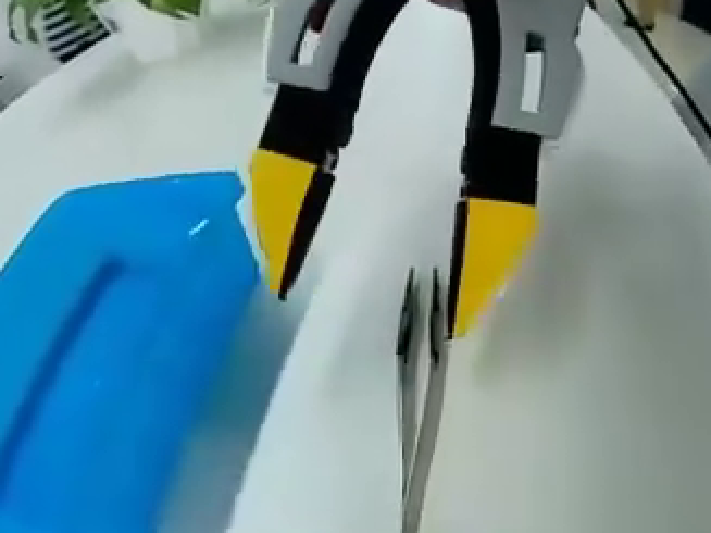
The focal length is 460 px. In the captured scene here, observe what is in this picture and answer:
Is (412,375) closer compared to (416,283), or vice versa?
(412,375)

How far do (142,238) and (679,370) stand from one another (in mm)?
256

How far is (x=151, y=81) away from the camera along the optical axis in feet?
1.708

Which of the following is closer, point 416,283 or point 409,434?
point 409,434

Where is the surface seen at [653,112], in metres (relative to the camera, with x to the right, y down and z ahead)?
(0.237, -0.140, 0.306)

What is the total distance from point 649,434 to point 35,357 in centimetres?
27.7

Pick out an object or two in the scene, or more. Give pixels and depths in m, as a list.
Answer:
- tweezers [418,407]: 0.155 m
- container [81,379]: 0.186 m

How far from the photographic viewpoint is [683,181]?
0.236 m

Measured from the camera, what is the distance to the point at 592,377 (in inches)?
6.01

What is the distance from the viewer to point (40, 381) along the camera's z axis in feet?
0.612

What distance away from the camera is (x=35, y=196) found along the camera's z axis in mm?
356

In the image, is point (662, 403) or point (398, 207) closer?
point (662, 403)

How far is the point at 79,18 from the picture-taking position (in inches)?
20.04

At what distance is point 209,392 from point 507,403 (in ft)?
0.378

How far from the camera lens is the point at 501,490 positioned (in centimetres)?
12.9

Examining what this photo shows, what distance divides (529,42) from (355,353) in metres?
0.128

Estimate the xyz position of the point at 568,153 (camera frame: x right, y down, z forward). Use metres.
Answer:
(0.131, -0.077, 0.263)

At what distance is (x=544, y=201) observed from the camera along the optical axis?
0.230m
